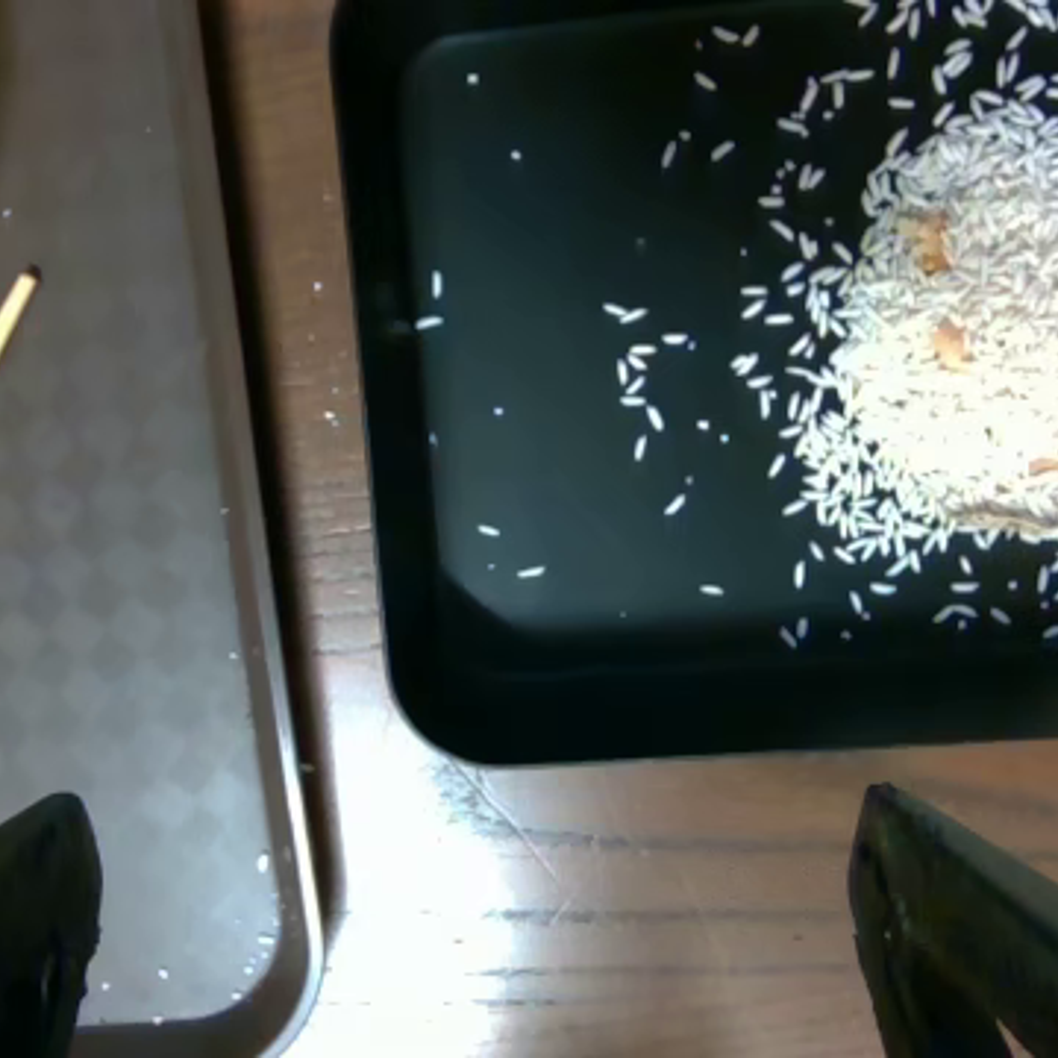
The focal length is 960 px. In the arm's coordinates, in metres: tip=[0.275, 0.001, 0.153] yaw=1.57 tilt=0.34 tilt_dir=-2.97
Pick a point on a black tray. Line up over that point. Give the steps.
Black tray: pixel (512, 104)
Spot straight below the gripper: (496, 595)
Error right in the picture ≈ 0.004 m
Error up in the picture ≈ 0.127 m
Picture right, in the arm's axes = (cos(yaw), sin(yaw)) = (cos(1.57), sin(1.57)) = (0.001, 1.000)
Picture up, in the arm's axes = (-sin(yaw), cos(yaw)) = (-1.000, 0.001)
Move = error right × picture right + error up × picture up = 0.004 × (0.001, 1.000) + 0.127 × (-1.000, 0.001) = (-0.127, 0.004) m
New position = tip + move = (0.275, 0.001) + (-0.127, 0.004) = (0.148, 0.005) m
Length of the move = √((-0.127)² + 0.004²) = 0.127 m
Lined up already (within 0.02 m)? 0.127 ≥ 0.02, so no
